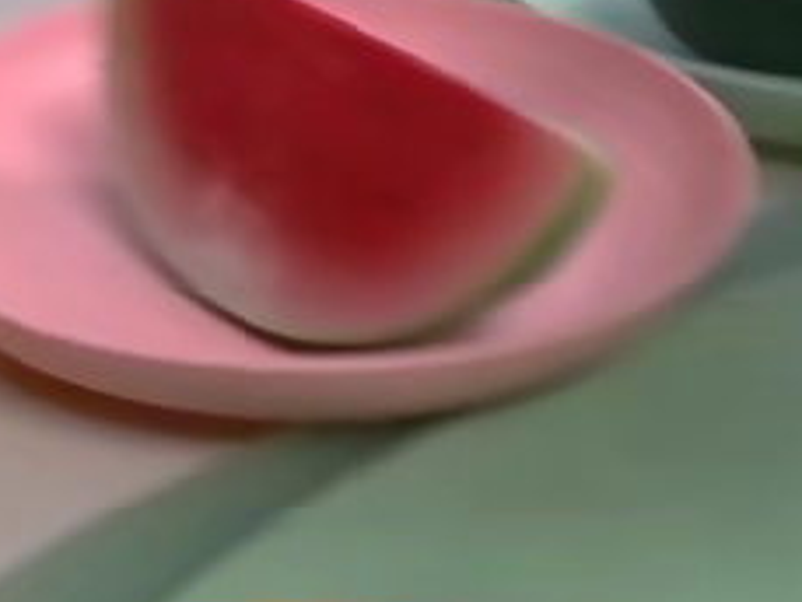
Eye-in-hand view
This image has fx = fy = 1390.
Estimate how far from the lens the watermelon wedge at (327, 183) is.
Roughly 0.273 m
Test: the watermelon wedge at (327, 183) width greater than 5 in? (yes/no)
No
